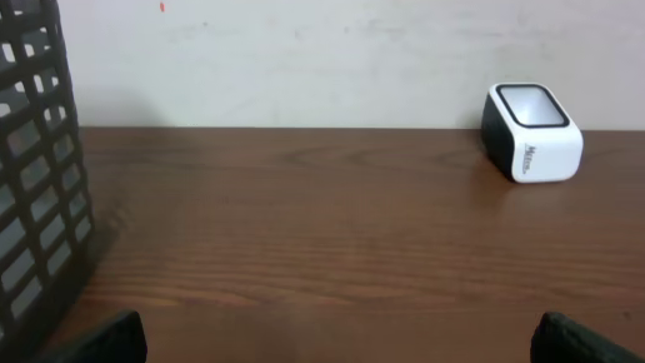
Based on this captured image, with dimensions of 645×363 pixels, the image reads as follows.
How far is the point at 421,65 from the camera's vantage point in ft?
1.86

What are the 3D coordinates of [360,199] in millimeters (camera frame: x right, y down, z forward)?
(42, 20, 446)

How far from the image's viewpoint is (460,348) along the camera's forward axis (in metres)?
0.28

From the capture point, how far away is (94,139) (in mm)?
569

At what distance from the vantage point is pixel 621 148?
56.2 centimetres

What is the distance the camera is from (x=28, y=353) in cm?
26.5

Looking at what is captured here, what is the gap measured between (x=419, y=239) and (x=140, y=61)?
1.453 feet

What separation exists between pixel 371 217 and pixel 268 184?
0.13m

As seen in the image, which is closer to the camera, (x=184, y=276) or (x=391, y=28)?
(x=184, y=276)

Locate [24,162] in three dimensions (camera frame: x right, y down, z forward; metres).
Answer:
(-0.172, -0.011, 0.240)

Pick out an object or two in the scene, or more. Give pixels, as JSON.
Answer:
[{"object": "tall grey mesh basket", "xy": [4, 163]}]

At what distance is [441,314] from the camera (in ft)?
1.01

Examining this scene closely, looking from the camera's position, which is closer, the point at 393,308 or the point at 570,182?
the point at 393,308

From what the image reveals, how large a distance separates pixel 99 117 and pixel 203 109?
0.15 meters

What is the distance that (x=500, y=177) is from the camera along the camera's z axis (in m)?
0.49

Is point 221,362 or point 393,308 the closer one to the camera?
point 221,362

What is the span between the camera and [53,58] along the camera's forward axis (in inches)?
10.31

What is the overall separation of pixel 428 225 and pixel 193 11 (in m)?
0.40
